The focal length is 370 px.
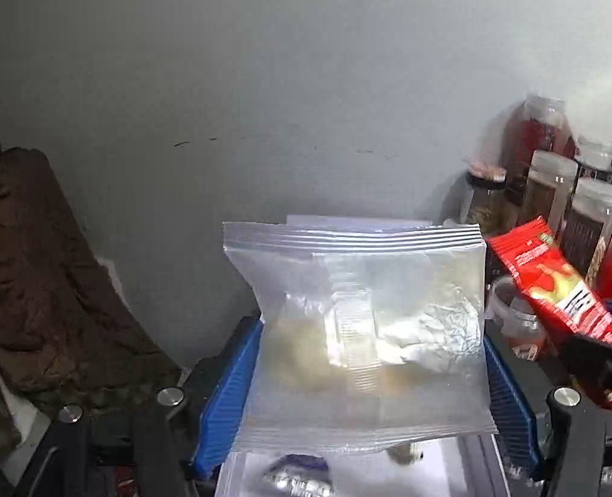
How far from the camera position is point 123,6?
48.6 cm

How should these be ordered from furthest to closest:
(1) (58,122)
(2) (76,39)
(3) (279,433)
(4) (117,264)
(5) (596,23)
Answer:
(4) (117,264), (1) (58,122), (2) (76,39), (5) (596,23), (3) (279,433)

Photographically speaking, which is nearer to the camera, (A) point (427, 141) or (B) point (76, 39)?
(A) point (427, 141)

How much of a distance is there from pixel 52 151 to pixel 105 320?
391 millimetres

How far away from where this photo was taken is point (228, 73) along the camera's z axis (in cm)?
51.0

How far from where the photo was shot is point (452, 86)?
0.441 metres

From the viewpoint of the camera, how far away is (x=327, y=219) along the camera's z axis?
22.03 inches

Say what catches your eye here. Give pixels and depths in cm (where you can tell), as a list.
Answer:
- clear bag (366, 330)
- small foil packet (300, 483): 26.5 cm

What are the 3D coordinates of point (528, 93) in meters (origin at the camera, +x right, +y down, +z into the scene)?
(0.306, -0.218, 0.411)

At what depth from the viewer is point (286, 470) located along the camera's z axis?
26.8 centimetres

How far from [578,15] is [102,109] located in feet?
2.676

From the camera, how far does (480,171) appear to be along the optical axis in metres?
0.445

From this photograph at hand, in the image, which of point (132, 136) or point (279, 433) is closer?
point (279, 433)

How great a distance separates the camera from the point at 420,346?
0.336ft

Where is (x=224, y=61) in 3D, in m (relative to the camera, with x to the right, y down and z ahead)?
(-0.134, -0.280, 0.502)

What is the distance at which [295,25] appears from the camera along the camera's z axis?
45.2 centimetres

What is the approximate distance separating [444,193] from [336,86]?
0.226m

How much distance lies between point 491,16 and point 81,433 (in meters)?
0.557
